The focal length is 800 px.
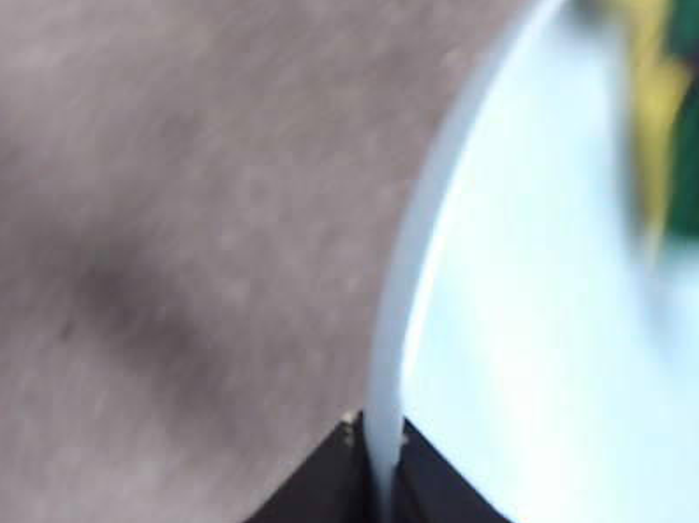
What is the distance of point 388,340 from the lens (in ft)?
0.396

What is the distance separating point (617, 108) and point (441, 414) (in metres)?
0.074

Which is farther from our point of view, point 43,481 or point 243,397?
point 243,397

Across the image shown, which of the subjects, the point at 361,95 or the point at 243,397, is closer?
the point at 243,397

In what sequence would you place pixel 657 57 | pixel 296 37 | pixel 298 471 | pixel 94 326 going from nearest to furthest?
pixel 298 471, pixel 657 57, pixel 94 326, pixel 296 37

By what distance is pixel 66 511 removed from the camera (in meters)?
0.270

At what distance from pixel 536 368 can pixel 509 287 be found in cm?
1.8

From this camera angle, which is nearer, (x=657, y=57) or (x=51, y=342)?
(x=657, y=57)

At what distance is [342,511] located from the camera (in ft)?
0.319

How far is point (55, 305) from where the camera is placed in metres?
0.290

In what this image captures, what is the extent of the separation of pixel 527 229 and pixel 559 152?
0.056 ft

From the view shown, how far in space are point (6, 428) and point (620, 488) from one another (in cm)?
20.0

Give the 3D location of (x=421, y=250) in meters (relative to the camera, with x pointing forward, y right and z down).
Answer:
(0.120, 0.011, -0.002)

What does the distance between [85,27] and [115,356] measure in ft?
0.442

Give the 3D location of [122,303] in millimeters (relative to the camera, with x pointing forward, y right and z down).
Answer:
(300, -84, 16)

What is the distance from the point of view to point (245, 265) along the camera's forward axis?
1.057 feet

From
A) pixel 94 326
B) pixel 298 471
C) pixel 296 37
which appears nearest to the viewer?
pixel 298 471

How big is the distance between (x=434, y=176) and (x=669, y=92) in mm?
62

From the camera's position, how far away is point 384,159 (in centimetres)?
37.2

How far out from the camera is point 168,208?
0.317m

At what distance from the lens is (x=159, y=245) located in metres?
0.311

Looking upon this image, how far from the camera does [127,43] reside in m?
0.334

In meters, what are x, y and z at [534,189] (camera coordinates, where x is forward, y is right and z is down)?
(0.152, 0.035, -0.014)
